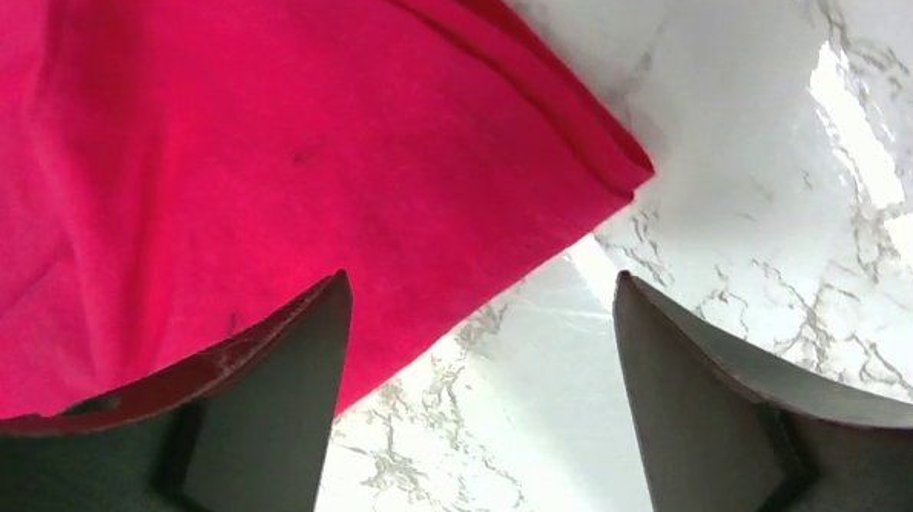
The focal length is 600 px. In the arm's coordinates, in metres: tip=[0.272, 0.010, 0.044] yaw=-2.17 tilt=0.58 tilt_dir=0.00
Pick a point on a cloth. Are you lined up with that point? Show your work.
Cloth: at (264, 97)
Going straight down, the gripper lands at: (516, 241)
Gap right in the picture ≈ -0.080 m
Gap up in the picture ≈ 0.037 m
Picture right, in the arm's axes = (cos(yaw), sin(yaw)) = (cos(-2.17), sin(-2.17)) = (-0.564, -0.826)
Picture up, in the arm's axes = (-sin(yaw), cos(yaw)) = (0.826, -0.564)
Move = gap right × picture right + gap up × picture up = -0.080 × (-0.564, -0.826) + 0.037 × (0.826, -0.564) = (0.076, 0.045) m
New position = tip + move = (0.272, 0.010) + (0.076, 0.045) = (0.348, 0.055) m
Distance to move = √(0.076² + 0.045²) = 0.088 m
Lined up (within 0.02 m)? 0.088 ≥ 0.02, so no
